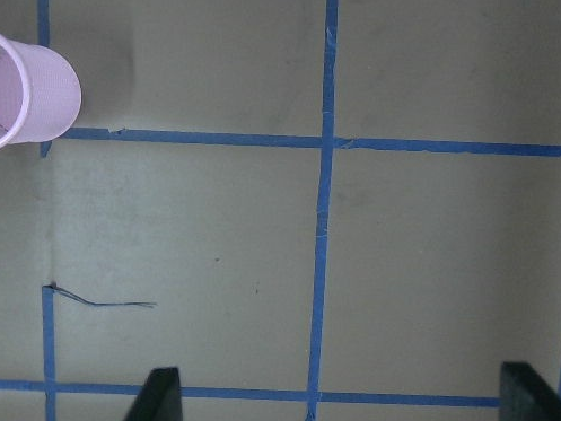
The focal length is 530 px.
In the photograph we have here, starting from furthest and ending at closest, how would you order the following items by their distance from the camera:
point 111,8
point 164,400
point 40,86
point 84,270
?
point 84,270 > point 111,8 > point 40,86 > point 164,400

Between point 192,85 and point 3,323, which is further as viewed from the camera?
point 3,323

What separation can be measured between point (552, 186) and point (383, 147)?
15.6 cm

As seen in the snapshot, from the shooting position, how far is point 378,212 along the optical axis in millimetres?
467

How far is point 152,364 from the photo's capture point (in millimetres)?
499

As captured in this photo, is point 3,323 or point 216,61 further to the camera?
point 3,323

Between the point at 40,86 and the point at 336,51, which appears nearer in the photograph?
the point at 40,86

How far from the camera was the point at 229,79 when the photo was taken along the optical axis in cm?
44.8

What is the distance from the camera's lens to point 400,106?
17.68 inches

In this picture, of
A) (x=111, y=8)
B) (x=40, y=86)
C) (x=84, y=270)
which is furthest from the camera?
(x=84, y=270)

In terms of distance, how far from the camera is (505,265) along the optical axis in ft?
1.553

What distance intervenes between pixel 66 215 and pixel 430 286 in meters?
0.334

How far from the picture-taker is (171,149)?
461 millimetres

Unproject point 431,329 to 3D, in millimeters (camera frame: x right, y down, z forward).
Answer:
(140, 109, 486)

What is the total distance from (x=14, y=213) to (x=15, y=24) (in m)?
0.164

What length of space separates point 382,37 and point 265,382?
0.329 metres

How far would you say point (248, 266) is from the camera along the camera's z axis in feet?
1.572

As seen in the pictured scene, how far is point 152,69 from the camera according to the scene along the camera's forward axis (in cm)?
44.8

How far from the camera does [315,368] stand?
1.628ft

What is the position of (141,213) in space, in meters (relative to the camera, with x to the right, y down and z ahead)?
(-0.123, 0.003, 0.472)

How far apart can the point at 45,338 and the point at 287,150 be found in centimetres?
28.2

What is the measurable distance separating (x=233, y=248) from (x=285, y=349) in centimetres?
10.6

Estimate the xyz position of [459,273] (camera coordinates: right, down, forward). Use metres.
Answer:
(0.163, 0.058, 0.476)
